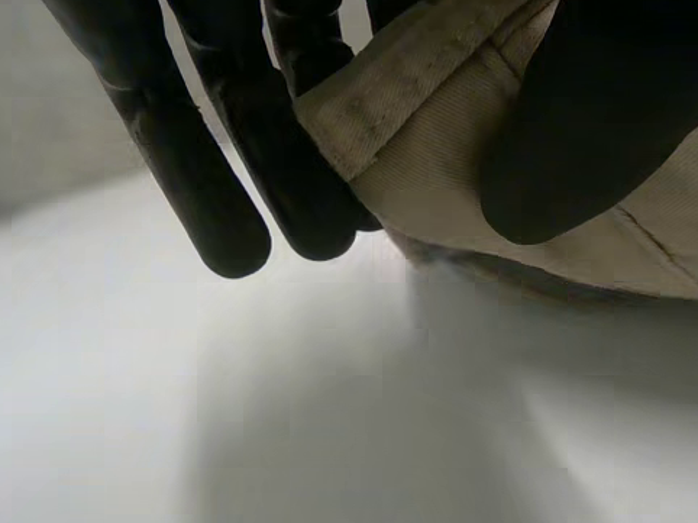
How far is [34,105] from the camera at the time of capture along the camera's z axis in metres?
0.587

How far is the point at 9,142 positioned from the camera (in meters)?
0.599

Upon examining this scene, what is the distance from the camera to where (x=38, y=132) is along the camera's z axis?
1.964 feet

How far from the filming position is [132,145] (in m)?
0.617

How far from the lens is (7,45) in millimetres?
562

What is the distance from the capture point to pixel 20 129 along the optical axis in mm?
595
